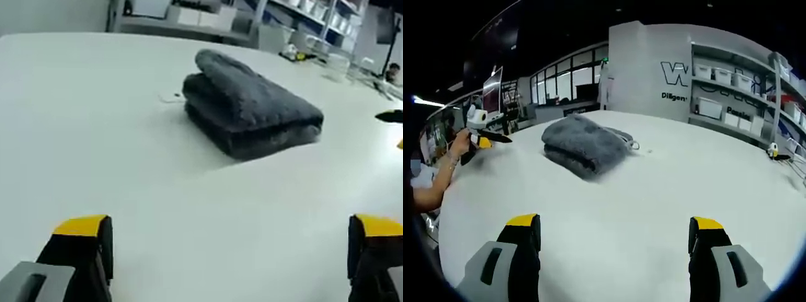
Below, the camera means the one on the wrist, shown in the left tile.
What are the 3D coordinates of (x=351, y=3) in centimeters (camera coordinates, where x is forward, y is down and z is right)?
(342.9, -308.7, 314.0)

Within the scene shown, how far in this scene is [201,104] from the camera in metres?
0.279

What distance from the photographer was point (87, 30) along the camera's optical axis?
2.018m

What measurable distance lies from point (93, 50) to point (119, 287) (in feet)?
1.905

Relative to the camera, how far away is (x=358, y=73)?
47.58 inches

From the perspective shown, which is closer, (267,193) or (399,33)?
(267,193)

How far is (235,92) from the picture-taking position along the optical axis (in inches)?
9.71

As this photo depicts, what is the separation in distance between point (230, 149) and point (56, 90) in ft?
0.936

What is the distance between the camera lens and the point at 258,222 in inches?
7.67

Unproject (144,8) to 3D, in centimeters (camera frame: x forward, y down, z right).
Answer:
(185.9, -131.9, -58.8)

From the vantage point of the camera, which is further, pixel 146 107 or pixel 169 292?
pixel 146 107

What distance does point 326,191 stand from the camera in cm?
24.5

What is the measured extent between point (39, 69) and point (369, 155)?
66.0 centimetres

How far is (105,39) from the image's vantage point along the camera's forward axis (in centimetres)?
67.5

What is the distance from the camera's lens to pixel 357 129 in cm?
45.8

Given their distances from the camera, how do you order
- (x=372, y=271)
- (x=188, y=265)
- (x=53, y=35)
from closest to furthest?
(x=372, y=271) → (x=188, y=265) → (x=53, y=35)

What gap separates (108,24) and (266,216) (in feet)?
8.432

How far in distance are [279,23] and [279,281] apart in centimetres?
401.2

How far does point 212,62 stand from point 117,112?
0.473 ft

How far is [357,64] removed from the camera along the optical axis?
1.124 meters

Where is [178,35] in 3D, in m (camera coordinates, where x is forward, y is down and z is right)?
(2.566, -1.381, -0.315)

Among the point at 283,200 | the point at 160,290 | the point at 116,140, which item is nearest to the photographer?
the point at 160,290

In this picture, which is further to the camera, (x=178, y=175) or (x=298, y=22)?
(x=298, y=22)
